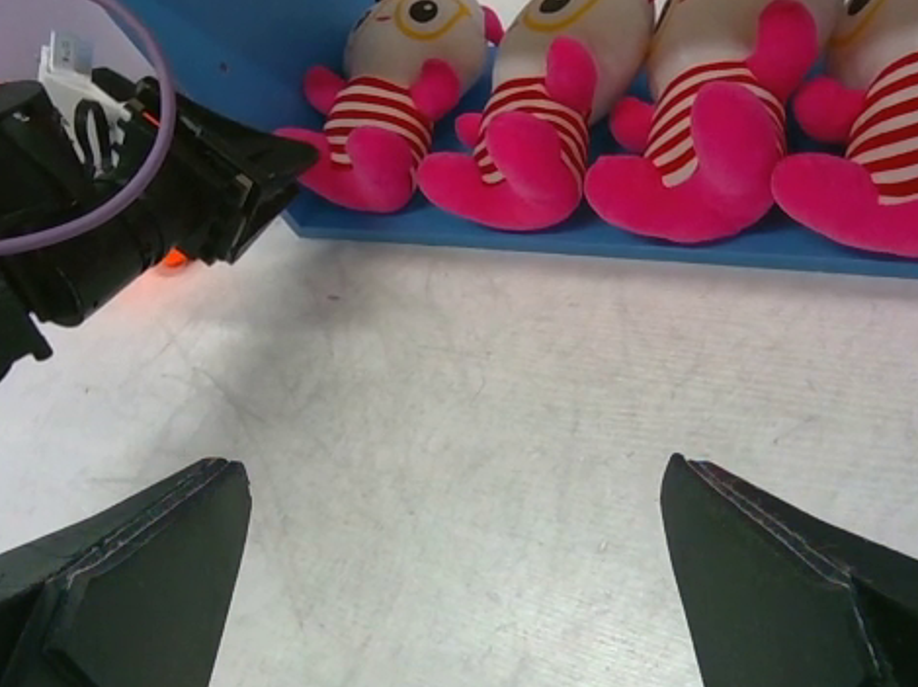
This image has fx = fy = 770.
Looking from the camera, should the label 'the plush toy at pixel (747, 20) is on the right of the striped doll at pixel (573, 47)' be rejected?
No.
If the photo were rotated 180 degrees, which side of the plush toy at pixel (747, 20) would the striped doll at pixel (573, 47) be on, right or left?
Right.
